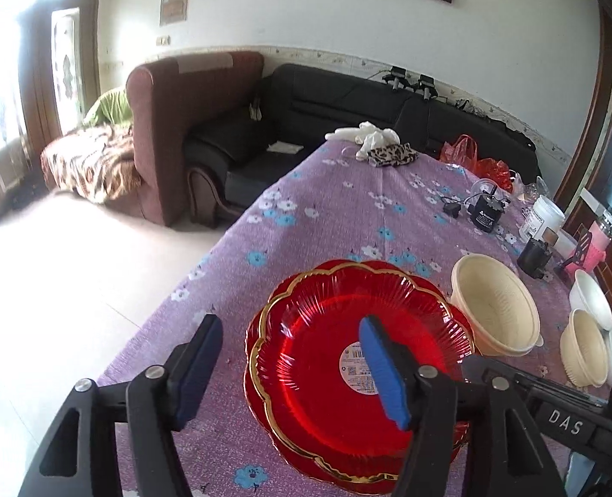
Q1. For this image, determine the depth of the spot at (110, 329).
A1. 0.860 m.

Q2. quick check: the spot at (365, 91) or the spot at (495, 193) closer to cam?
A2. The spot at (495, 193).

Q3. Would the spot at (284, 91) be more than 0.7 m from the camera in this shot? Answer yes or no.
A3. Yes.

Q4. Please report the distance between the lens and the spot at (195, 444).
A4. 0.139 m.

Q5. Distance from camera: which is greater, the spot at (203, 405) or the spot at (370, 195)?
A5. The spot at (370, 195).

